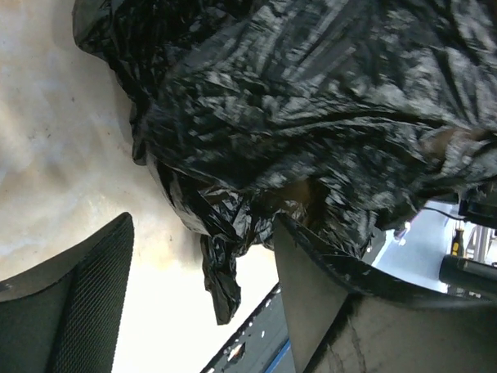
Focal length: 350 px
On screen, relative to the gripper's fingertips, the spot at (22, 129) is higher.
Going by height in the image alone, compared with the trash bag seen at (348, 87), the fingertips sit lower.
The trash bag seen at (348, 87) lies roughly 0.078 metres from the fingertips.
